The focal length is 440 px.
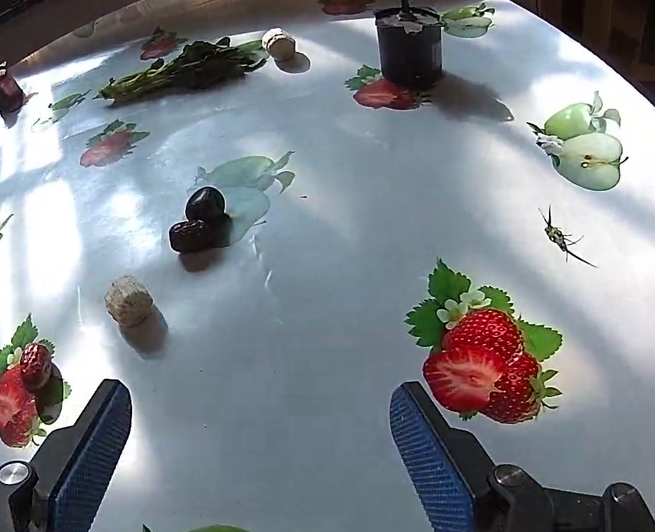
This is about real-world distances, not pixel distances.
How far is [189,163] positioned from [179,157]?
15mm

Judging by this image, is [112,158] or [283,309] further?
[112,158]

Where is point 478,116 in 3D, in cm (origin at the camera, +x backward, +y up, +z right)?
(-31.7, 11.7, 12.3)

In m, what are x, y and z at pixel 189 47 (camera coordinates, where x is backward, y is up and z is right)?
(-0.398, 0.231, -0.137)

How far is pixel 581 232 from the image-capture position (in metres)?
0.232

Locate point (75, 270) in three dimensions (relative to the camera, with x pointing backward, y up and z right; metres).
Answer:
(-0.264, -0.003, -0.173)

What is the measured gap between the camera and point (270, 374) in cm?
20.3

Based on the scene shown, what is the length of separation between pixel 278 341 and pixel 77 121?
394 mm

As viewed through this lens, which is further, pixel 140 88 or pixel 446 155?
pixel 140 88

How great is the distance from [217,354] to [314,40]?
1.270 ft

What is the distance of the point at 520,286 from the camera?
0.708ft

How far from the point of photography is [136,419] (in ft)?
0.632

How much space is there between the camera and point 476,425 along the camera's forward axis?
173 mm

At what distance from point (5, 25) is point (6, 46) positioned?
0.077 metres

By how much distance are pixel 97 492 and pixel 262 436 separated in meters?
0.113

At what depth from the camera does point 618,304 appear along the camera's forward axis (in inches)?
7.80

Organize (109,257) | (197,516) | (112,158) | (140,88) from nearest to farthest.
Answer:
(197,516) < (109,257) < (112,158) < (140,88)

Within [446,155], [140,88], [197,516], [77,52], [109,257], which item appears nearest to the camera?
[197,516]

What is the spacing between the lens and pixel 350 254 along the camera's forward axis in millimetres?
244

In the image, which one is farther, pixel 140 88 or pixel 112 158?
pixel 140 88

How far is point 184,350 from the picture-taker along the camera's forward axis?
216 millimetres

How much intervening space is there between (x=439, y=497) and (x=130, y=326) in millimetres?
197

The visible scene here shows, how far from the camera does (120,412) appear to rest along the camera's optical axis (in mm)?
97
